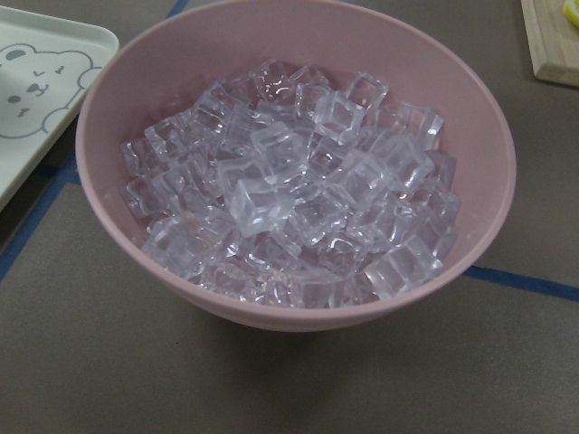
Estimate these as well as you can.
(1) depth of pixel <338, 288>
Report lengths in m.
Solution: roughly 0.191 meters
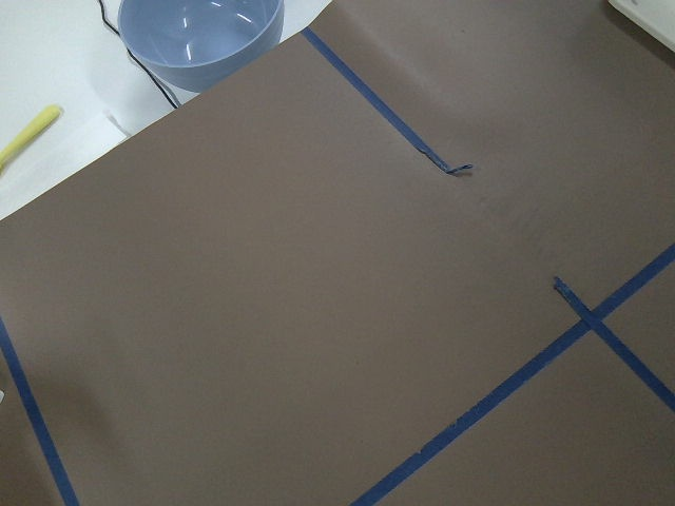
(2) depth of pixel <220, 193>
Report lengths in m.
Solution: roughly 0.454 meters
